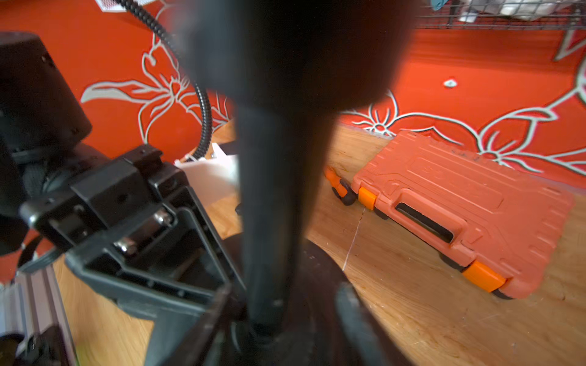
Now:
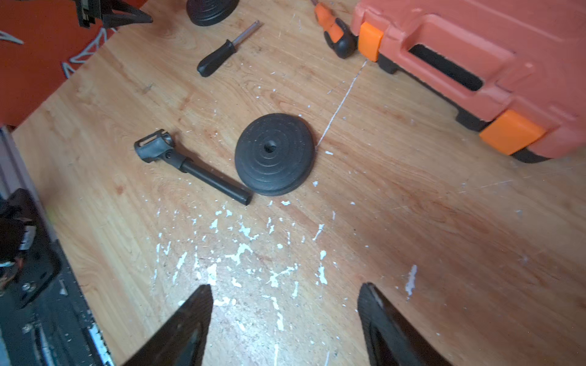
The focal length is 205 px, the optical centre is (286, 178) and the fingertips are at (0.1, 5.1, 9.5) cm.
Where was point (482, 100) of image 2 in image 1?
[456, 252]
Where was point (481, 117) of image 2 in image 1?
[460, 263]
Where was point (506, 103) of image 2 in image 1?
[473, 257]
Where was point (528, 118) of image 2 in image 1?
[491, 268]
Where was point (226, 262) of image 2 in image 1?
out of view
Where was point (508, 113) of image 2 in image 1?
[476, 263]
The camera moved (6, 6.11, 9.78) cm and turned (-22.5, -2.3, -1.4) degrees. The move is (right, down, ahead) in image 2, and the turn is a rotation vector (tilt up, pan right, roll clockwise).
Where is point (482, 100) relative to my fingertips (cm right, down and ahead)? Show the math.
Match in image 1: (456, 252)
Lens distortion: small, but non-square pixels can throw off triangulation
Estimated depth: about 20.8 cm
Right of the camera: about 20.0 cm
Down from the camera: about -7.4 cm
Offset = (right, down, depth) - fingertips = (20.0, -7.4, 20.8) - (0.1, 5.1, 9.5) = (19.9, -12.5, 11.3) cm
Would closing now pinch that exact spot? no
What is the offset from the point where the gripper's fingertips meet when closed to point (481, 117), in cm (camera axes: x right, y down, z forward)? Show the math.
Match in image 1: (460, 263)
Lens distortion: small, but non-square pixels can throw off triangulation
Estimated depth: about 21.7 cm
Right of the camera: about 20.7 cm
Down from the camera: about -6.0 cm
Offset = (right, down, depth) - fingertips = (20.7, -6.0, 21.7) - (0.1, 5.1, 9.5) = (20.6, -11.1, 12.2) cm
Would closing now pinch that exact spot? no
